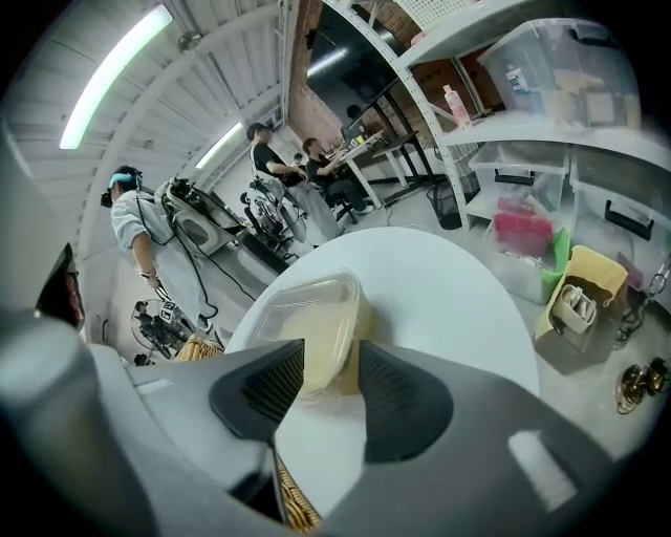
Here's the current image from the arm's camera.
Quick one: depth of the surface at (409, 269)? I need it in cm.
About 17.9 cm
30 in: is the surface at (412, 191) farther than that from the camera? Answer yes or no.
Yes
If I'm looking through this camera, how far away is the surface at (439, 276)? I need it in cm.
About 14.6 cm
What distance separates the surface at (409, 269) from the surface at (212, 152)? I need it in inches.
About 146.6 in
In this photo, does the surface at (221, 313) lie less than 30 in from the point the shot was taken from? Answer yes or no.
Yes
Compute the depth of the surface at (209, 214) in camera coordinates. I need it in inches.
About 20.5 in
